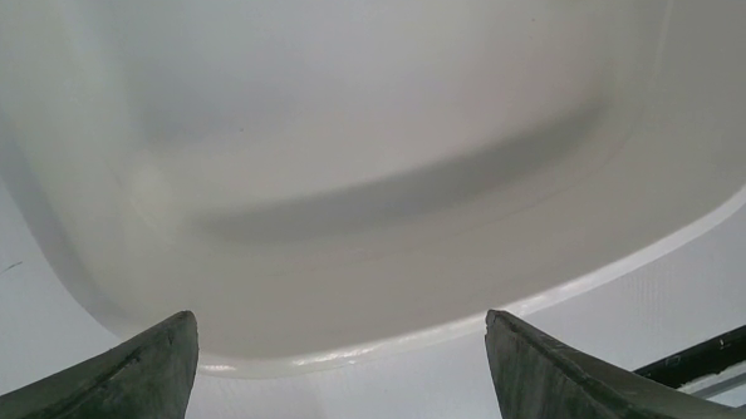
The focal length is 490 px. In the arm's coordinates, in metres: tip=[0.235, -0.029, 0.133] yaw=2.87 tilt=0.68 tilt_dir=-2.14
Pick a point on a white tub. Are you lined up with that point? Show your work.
White tub: at (332, 158)
Spot straight below the gripper: (293, 249)
Gap right in the picture ≈ 0.023 m
Gap up in the picture ≈ 0.047 m
Picture right, in the arm's axes = (cos(yaw), sin(yaw)) = (cos(2.87), sin(2.87)) = (-0.963, 0.268)
Picture up, in the arm's axes = (-sin(yaw), cos(yaw)) = (-0.268, -0.963)
Move = gap right * picture right + gap up * picture up = 0.023 * (-0.963, 0.268) + 0.047 * (-0.268, -0.963) = (-0.035, -0.039) m
Target = tip + move = (0.235, -0.029) + (-0.035, -0.039) = (0.200, -0.068) m
Distance to move = sqrt((-0.035)^2 + (-0.039)^2) = 0.052 m
Lined up (within 0.02 m)? 0.052 >= 0.02, so no
